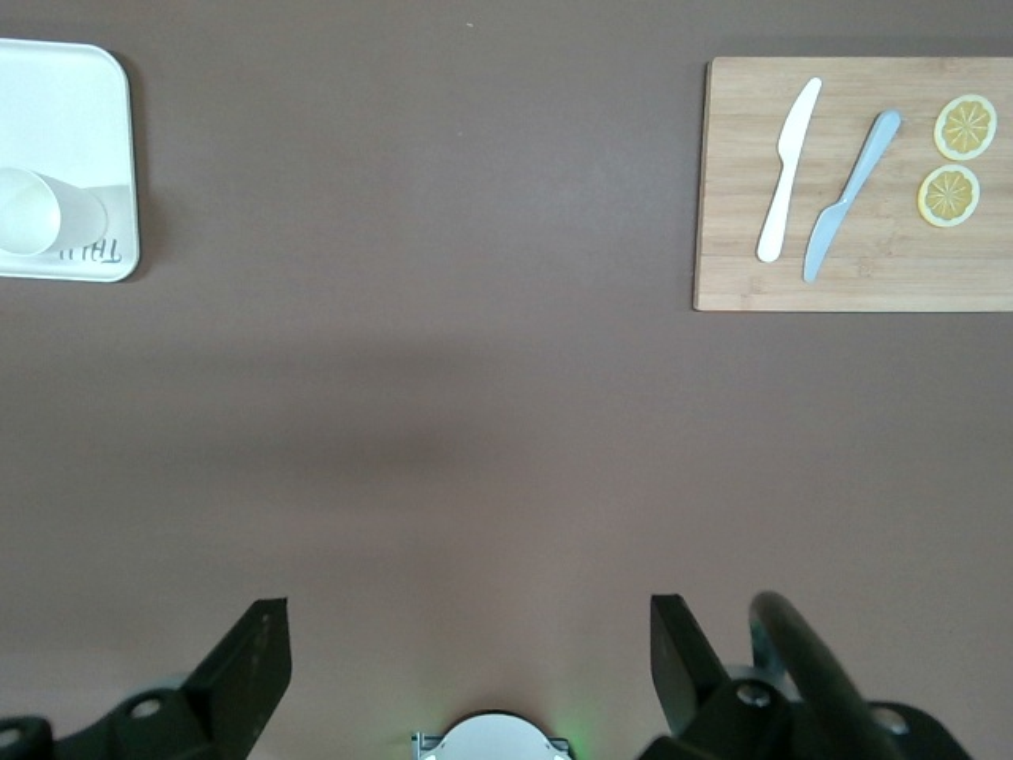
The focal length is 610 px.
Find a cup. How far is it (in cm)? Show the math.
Location: (48, 214)
Edges: (53, 179), (53, 250)
Apparent size = 250 - 179 = 71 px
True size ≈ 6.3 cm
Depth = focal length × true size / apparent size = 610 × 6.3 / 71 = 54.1 cm
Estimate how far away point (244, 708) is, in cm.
12.4
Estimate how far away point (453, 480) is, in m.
0.664
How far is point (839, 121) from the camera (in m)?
0.584
